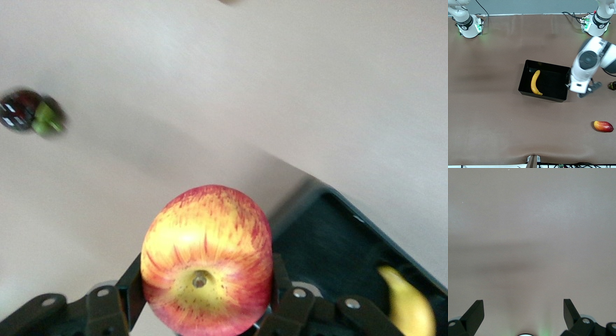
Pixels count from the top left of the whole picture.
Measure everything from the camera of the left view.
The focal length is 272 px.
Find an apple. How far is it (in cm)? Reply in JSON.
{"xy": [206, 261], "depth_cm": 11.5}
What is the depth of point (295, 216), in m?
0.360
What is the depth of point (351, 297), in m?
0.108
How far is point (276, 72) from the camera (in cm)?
33.3
